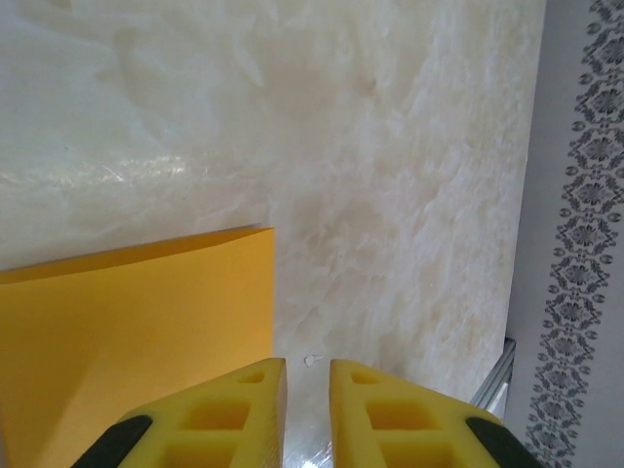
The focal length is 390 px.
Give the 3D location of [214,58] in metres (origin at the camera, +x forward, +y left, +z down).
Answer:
(0.137, 0.032, -0.064)

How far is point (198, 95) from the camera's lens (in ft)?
0.440

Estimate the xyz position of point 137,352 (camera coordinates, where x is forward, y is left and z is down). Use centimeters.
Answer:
(12.5, 5.5, 3.8)

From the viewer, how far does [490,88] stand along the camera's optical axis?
0.356 m

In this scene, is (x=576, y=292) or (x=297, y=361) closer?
(x=297, y=361)

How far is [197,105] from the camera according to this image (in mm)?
135

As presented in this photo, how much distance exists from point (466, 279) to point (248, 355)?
0.965 ft

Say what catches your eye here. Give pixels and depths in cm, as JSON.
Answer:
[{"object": "worktop", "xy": [390, 146], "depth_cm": 23.6}]

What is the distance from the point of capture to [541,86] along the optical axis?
0.515 meters

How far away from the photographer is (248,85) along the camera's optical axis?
5.88 inches

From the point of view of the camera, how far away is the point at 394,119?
235 mm

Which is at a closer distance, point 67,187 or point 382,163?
point 67,187

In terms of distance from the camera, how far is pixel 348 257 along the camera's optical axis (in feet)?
0.728

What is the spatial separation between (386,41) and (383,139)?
0.178ft

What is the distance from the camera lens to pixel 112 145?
115mm

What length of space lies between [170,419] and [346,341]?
181 millimetres

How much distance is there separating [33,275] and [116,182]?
0.035m

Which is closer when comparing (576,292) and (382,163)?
(382,163)
